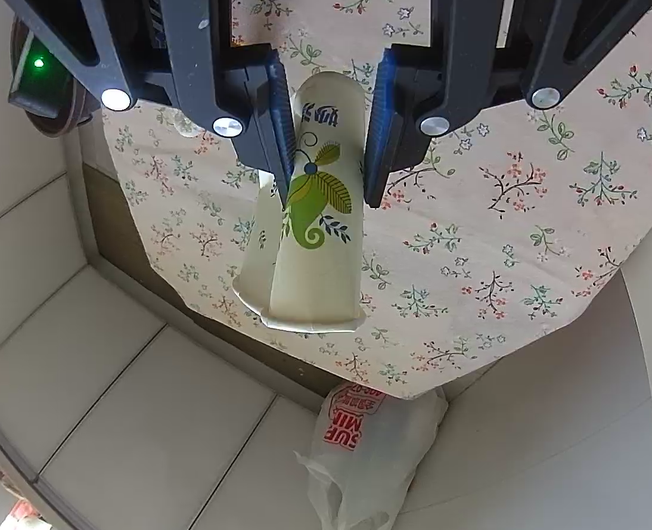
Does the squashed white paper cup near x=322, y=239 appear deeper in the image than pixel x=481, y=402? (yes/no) No.
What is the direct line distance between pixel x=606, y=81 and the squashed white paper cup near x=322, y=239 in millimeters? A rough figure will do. About 243 mm.
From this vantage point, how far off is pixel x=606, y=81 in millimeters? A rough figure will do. About 176 mm.
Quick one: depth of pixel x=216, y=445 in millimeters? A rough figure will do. About 831 mm.
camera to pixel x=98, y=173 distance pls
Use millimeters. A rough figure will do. About 922 mm.
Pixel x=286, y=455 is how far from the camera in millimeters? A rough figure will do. About 862 mm.
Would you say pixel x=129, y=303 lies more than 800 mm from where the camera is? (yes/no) Yes.
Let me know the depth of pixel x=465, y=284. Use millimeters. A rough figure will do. About 330 mm.
